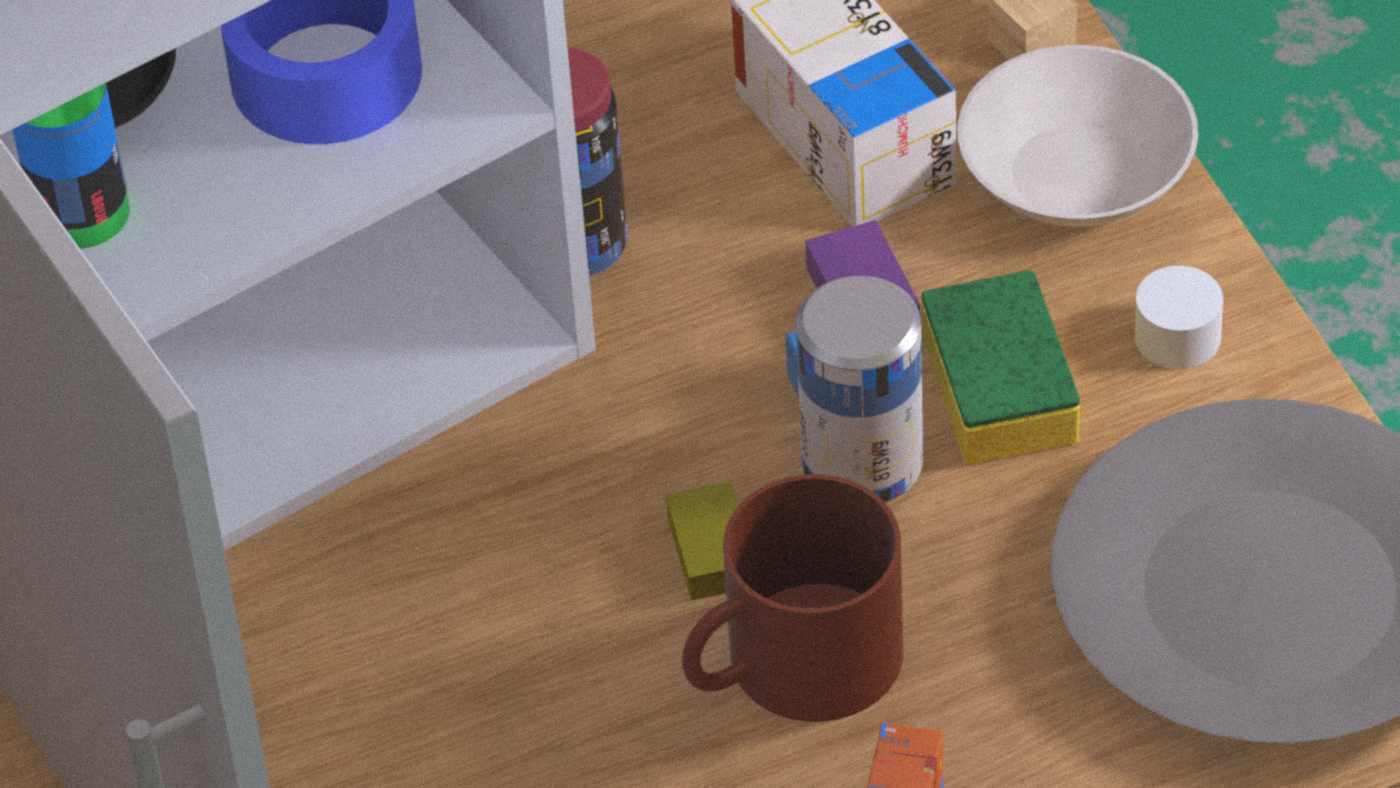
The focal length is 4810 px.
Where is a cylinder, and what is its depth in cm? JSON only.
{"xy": [1178, 317], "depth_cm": 264.5}
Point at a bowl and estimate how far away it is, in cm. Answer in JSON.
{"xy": [1077, 134], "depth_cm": 277.8}
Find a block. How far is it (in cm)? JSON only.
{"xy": [701, 535], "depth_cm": 257.6}
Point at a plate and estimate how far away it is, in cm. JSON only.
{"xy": [1242, 569], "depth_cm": 256.5}
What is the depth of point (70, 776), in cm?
247.9
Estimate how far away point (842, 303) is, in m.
2.543
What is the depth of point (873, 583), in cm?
255.0
